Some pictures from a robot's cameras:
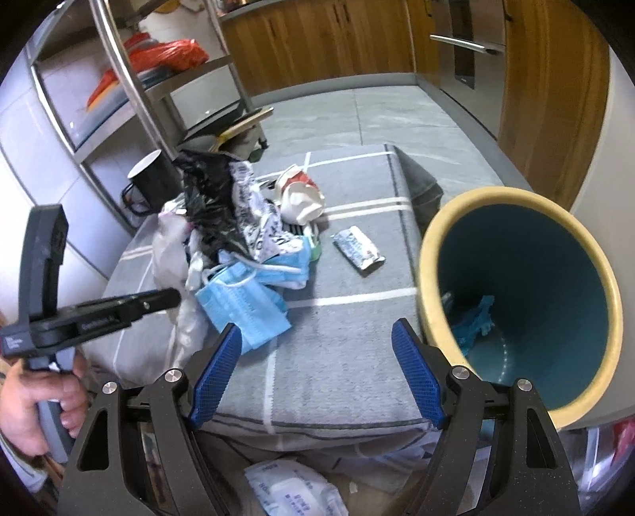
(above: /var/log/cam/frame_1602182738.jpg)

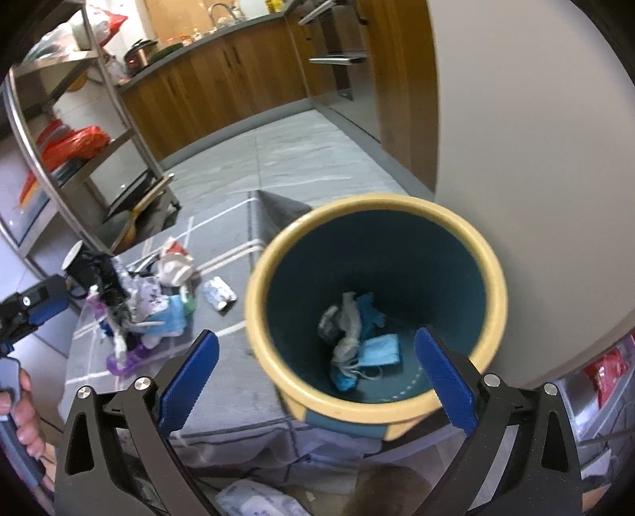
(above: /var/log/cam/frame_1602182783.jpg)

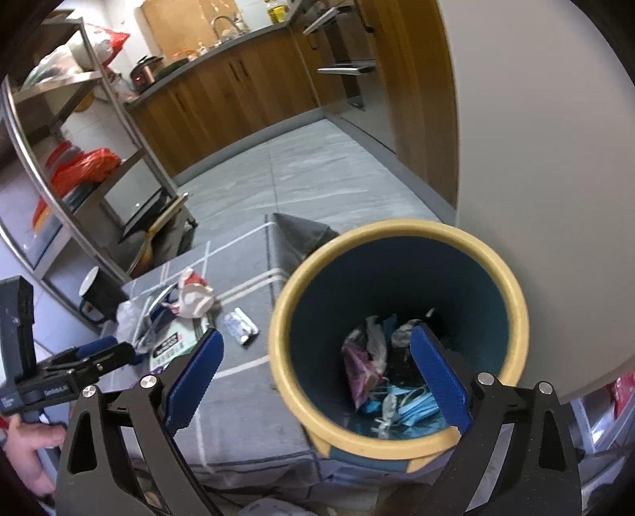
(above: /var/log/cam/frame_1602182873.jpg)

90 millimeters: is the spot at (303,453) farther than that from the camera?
yep
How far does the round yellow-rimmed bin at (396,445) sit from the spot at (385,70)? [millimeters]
703 millimeters
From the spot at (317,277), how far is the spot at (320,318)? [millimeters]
60 millimeters
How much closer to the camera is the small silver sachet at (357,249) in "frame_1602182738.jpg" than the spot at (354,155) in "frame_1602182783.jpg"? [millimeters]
661 millimeters
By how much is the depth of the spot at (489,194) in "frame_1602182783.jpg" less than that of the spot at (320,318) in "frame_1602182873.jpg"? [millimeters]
105 millimeters
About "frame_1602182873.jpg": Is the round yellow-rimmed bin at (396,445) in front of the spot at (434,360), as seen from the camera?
nope
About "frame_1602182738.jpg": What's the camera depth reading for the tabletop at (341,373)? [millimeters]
183 millimeters
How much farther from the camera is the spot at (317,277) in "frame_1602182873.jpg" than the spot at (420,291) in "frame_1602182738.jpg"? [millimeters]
112 millimeters
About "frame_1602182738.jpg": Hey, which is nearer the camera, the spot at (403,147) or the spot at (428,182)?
the spot at (428,182)
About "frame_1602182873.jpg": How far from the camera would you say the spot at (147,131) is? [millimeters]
1210 millimeters
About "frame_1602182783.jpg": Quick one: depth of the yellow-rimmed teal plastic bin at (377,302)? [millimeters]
419 millimeters
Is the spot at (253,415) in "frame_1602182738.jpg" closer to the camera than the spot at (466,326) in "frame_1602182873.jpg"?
yep
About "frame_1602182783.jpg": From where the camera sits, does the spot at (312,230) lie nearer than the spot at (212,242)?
yep
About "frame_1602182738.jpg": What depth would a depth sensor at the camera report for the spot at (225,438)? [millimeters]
347 millimeters
